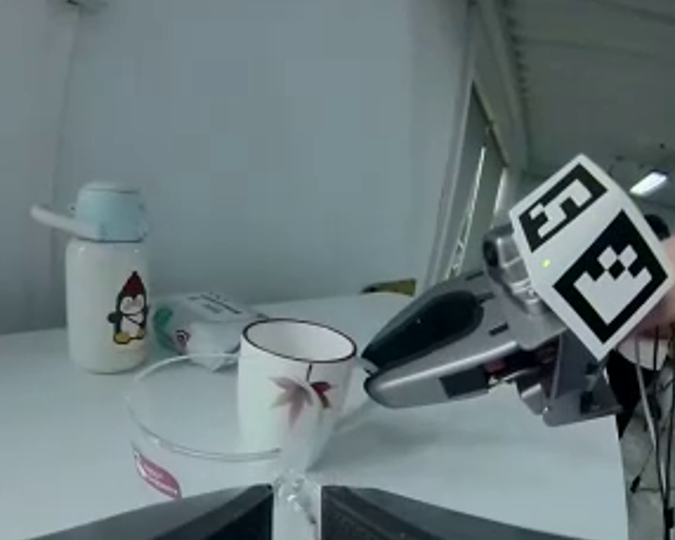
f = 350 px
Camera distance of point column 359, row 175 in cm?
113.4
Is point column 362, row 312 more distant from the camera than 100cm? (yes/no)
No
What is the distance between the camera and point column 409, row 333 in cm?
26.4
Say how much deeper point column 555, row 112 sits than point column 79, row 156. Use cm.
279.9
